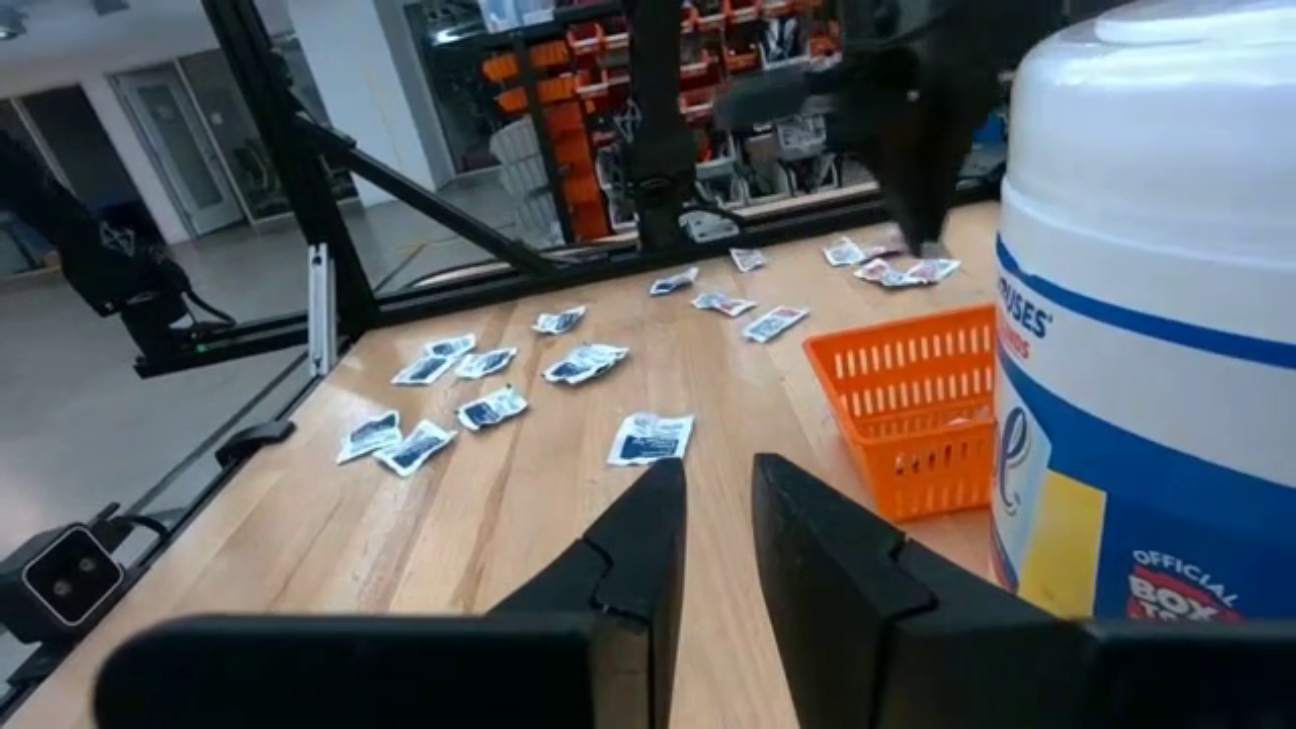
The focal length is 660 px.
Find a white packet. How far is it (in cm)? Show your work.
Position in the image: (651, 438)
Opposite edges: (614, 439), (689, 439)
Span in the image = 689 - 614 = 75 px
Real span ≈ 4.9 cm
Distance from the camera = focal length × real span / span in the image = 660 × 4.9 / 75 = 43.1 cm
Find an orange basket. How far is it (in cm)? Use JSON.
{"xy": [906, 371], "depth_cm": 37.5}
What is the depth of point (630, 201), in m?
0.721
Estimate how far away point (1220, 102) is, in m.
0.079
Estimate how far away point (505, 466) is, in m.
0.433
